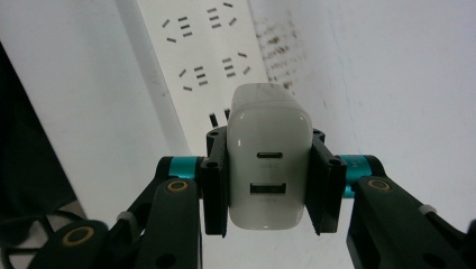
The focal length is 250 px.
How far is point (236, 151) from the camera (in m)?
0.088
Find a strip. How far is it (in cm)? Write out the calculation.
Pixel: (197, 62)
Endpoints: (165, 79), (258, 46)
Size in pixels = √((258 − 165)² + (79 − 46)²) = 99 px
Physical size ≈ 8.6 cm
Distance = focal length × physical size / size in pixels = 250 × 8.6 / 99 = 21.7 cm
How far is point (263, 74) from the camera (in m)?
0.218
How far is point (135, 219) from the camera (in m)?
0.067
